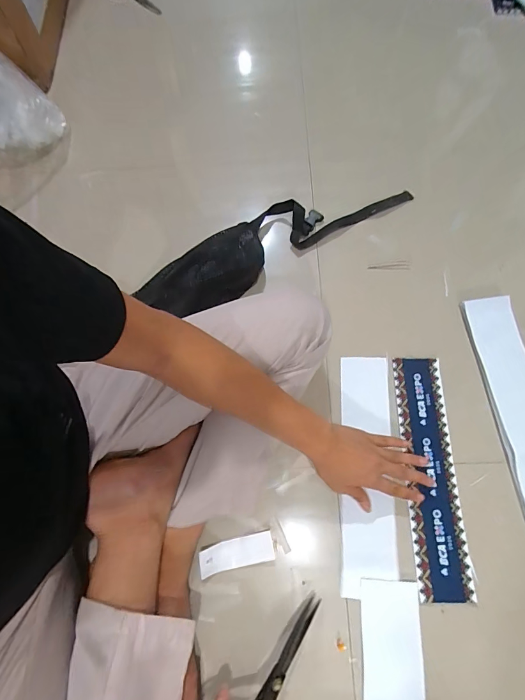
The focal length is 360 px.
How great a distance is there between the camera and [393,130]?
1.492 meters

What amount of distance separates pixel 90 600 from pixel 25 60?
1.111 m

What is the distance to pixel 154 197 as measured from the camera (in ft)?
2.754

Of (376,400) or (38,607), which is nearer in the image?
(38,607)

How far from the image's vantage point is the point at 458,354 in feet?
1.987

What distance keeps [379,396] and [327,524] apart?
208 mm

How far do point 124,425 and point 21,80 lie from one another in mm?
734

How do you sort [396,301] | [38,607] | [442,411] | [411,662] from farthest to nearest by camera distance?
[396,301] > [442,411] > [411,662] > [38,607]

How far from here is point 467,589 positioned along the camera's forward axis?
49.0 centimetres

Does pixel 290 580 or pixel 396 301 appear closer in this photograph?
pixel 290 580

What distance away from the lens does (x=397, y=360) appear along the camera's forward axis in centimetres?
60.6

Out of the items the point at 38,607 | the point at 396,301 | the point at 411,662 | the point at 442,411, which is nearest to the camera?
the point at 38,607

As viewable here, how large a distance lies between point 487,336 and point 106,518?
625mm

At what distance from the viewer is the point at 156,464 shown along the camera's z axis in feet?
1.535

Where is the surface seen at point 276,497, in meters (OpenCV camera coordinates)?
(0.020, 0.216, 0.532)

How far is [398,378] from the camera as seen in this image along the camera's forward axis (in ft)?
1.948

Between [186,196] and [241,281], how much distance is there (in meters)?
0.361

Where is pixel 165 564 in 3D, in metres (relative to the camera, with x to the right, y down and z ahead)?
(-0.124, 0.276, 0.467)

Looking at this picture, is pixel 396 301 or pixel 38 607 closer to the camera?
pixel 38 607

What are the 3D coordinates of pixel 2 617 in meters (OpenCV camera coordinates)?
(-0.278, 0.286, 0.388)

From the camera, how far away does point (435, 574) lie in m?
0.500

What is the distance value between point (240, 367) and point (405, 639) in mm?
414

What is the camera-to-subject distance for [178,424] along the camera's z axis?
483mm
